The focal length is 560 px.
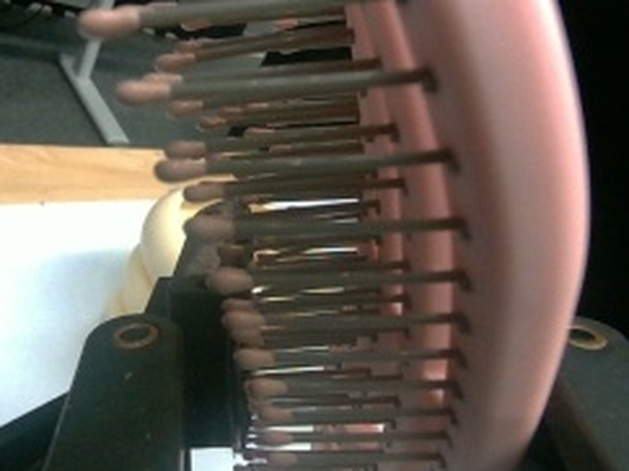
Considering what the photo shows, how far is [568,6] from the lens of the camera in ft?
3.63

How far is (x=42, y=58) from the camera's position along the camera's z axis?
1775 millimetres

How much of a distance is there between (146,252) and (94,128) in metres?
1.50

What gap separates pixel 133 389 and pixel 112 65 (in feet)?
6.84

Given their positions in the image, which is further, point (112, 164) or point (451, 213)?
point (112, 164)

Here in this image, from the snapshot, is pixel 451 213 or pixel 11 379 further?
pixel 11 379

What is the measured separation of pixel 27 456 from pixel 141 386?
0.01 m

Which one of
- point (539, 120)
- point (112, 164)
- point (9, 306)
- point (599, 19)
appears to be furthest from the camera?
point (599, 19)

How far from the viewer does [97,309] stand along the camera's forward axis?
34.0cm

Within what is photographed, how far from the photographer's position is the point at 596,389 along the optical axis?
0.07 meters

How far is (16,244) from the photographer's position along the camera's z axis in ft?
1.13

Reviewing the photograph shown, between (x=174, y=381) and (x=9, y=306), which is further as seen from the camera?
(x=9, y=306)

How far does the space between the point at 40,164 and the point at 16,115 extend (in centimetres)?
122.8

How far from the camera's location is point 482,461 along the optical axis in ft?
0.23

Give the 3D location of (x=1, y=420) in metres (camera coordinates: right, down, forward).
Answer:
(-0.151, 0.089, 0.260)

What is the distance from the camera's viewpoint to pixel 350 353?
72 mm

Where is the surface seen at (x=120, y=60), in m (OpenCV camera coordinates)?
(-0.712, -0.640, 1.998)

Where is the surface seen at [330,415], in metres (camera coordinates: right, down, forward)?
(0.002, 0.024, 0.077)

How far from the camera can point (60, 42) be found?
1.90 metres

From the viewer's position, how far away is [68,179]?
44.8 centimetres

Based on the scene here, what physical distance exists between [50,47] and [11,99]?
0.42m

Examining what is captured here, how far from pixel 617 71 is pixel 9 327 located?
1.11 m

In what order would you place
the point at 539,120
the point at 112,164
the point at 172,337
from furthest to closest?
the point at 112,164
the point at 172,337
the point at 539,120
